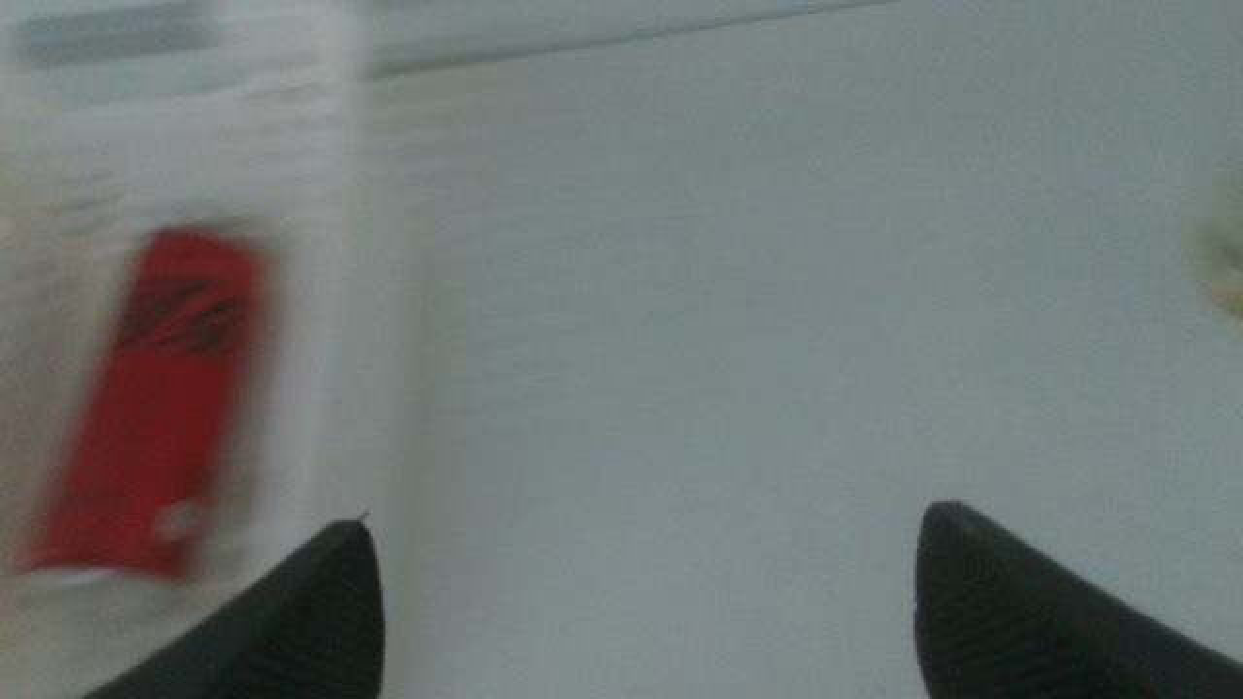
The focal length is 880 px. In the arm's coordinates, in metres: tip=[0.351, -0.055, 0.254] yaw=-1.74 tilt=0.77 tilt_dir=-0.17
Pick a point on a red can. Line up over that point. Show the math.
Red can: at (162, 410)
Going straight down, the gripper lands at: (647, 680)
Error right in the picture ≈ -0.188 m
Error up in the picture ≈ 0.103 m
Picture right, in the arm's axes = (cos(yaw), sin(yaw)) = (cos(-1.74), sin(-1.74)) = (-0.168, -0.986)
Picture up, in the arm's axes = (-sin(yaw), cos(yaw)) = (0.986, -0.168)
Move = error right * picture right + error up * picture up = -0.188 * (-0.168, -0.986) + 0.103 * (0.986, -0.168) = (0.133, 0.168) m
New position = tip + move = (0.351, -0.055) + (0.133, 0.168) = (0.484, 0.113) m
Distance to move = sqrt(0.133^2 + 0.168^2) = 0.214 m
Lined up to begin with (within 0.02 m)? 0.214 >= 0.02, so no
